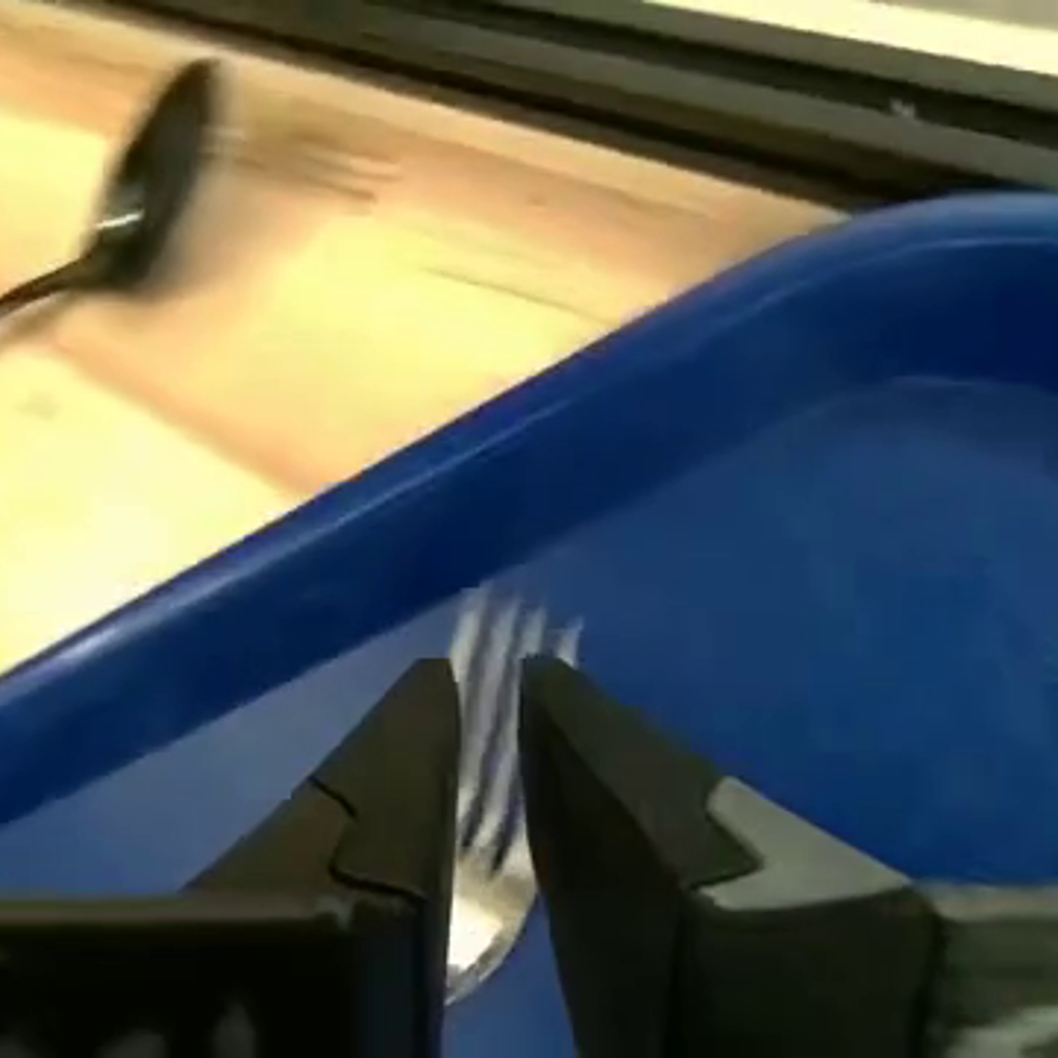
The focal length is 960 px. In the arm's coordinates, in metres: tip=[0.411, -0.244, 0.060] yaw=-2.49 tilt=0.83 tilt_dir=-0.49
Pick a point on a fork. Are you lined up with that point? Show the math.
Fork: pixel (506, 633)
Going straight down, the gripper lands at: (612, 762)
Gap right in the image ≈ -0.017 m
Gap up in the image ≈ 0.023 m
Image right, in the arm's axes = (cos(yaw), sin(yaw)) = (cos(-2.49), sin(-2.49)) = (-0.795, -0.606)
Image up, in the arm's axes = (-sin(yaw), cos(yaw)) = (0.606, -0.795)
Move = gap right × image right + gap up × image up = -0.017 × (-0.795, -0.606) + 0.023 × (0.606, -0.795) = (0.027, -0.008) m
New position = tip + move = (0.411, -0.244) + (0.027, -0.008) = (0.438, -0.252) m
Length of the move = √(0.027² + (-0.008)²) = 0.028 m
Lined up (within 0.02 m)? 0.028 ≥ 0.02, so no
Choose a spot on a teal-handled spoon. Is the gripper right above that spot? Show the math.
Teal-handled spoon: pixel (160, 163)
Going straight down, the gripper lands at: (612, 762)
Gap right in the image ≈ -0.090 m
Gap up in the image ≈ 0.139 m
Image right, in the arm's axes = (cos(yaw), sin(yaw)) = (cos(-2.49), sin(-2.49)) = (-0.795, -0.606)
Image up, in the arm's axes = (-sin(yaw), cos(yaw)) = (0.606, -0.795)
Move = gap right × image right + gap up × image up = -0.090 × (-0.795, -0.606) + 0.139 × (0.606, -0.795) = (0.156, -0.056) m
New position = tip + move = (0.411, -0.244) + (0.156, -0.056) = (0.567, -0.300) m
Length of the move = √(0.156² + (-0.056)²) = 0.166 m
Lined up (within 0.02 m)? 0.166 ≥ 0.02, so no
